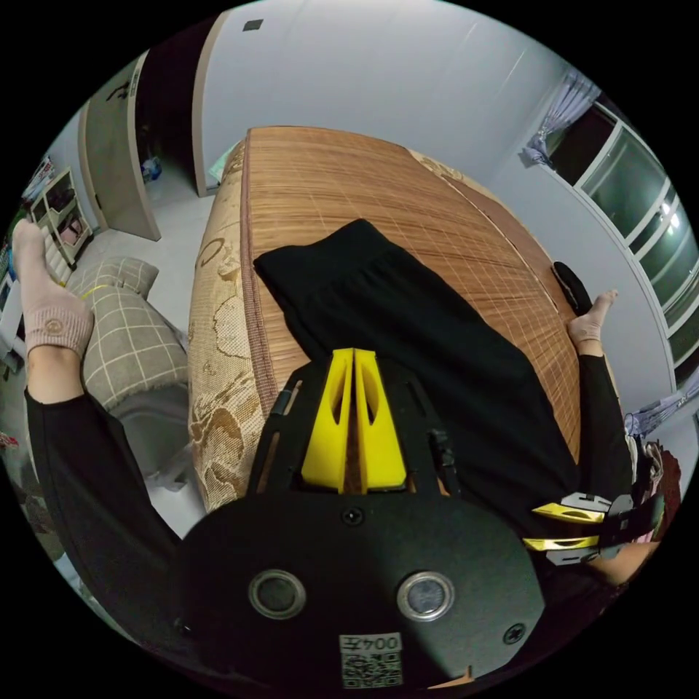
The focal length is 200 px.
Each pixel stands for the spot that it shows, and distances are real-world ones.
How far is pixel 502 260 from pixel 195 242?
1.722m

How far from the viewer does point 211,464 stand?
170 mm

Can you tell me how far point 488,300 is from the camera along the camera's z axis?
0.390 m

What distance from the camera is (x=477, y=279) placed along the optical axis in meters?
0.409

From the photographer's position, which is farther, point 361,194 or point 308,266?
point 361,194

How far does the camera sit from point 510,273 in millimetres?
504

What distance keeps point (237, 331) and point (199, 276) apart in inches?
5.96

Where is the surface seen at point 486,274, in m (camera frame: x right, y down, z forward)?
(0.349, -0.211, 0.439)

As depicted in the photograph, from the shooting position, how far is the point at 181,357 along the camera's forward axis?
0.294 m

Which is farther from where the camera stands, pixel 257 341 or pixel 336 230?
pixel 336 230

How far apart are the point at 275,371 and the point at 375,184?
609 mm

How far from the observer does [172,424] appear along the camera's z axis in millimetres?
361

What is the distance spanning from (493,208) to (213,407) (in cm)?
159.3

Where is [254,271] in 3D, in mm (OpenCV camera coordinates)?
(-128, -112, 241)

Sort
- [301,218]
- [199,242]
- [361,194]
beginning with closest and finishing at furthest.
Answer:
1. [301,218]
2. [361,194]
3. [199,242]

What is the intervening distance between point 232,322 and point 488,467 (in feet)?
1.216

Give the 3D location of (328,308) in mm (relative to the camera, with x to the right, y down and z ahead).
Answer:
(-27, -56, 237)

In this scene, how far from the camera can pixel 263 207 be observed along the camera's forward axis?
303 mm

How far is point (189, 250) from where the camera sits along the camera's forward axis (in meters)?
1.014

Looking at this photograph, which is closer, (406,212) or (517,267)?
(406,212)

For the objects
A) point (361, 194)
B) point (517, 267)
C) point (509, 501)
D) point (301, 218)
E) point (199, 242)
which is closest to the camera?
point (509, 501)

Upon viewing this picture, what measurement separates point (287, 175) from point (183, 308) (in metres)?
0.915

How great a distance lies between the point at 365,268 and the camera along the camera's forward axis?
278mm
